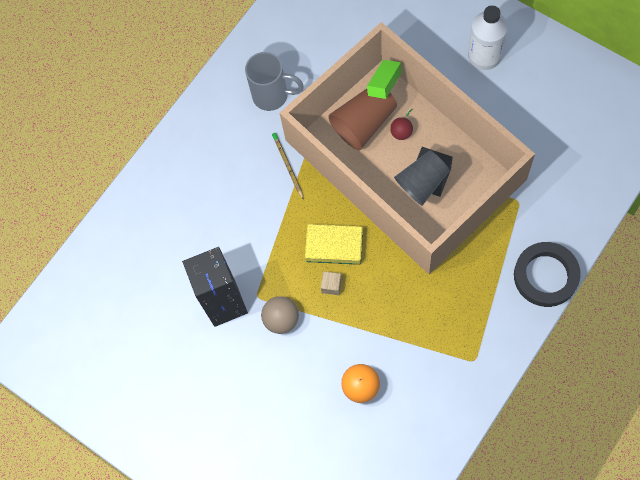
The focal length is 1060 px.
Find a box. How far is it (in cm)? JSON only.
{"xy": [215, 286], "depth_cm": 172.4}
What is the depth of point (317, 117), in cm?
202.3
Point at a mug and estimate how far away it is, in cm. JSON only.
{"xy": [265, 73], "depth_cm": 203.9}
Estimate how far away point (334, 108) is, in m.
2.032
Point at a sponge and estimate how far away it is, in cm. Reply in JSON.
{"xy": [334, 244], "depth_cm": 191.5}
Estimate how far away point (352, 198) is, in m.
1.944
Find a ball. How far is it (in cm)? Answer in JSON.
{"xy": [401, 128], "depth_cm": 196.5}
